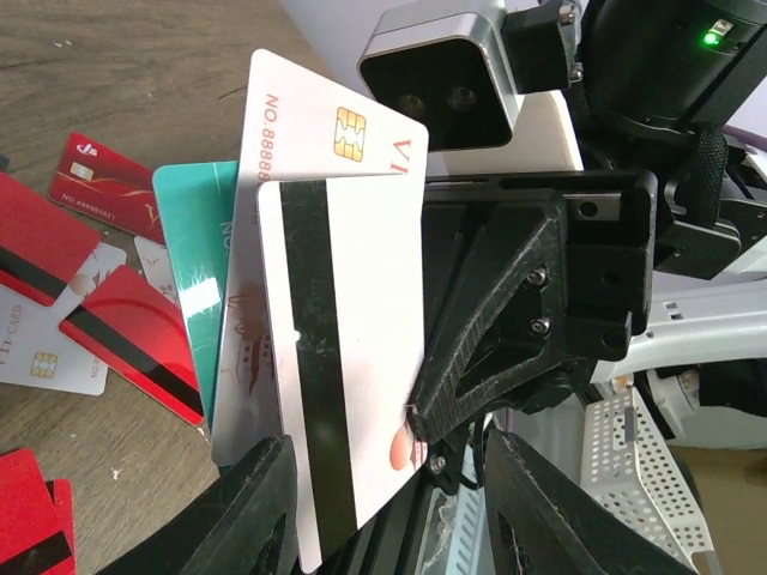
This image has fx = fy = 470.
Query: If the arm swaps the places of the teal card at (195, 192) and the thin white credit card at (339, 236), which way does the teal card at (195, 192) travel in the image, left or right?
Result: right
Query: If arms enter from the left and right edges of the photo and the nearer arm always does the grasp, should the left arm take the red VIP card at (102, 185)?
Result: yes
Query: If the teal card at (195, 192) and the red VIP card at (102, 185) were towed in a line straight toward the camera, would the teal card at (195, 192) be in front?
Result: yes
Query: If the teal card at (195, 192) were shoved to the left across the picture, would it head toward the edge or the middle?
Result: the edge
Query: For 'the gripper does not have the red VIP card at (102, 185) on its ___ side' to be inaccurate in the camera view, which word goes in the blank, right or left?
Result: left
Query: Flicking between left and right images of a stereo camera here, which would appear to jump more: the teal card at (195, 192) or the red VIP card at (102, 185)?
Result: the teal card
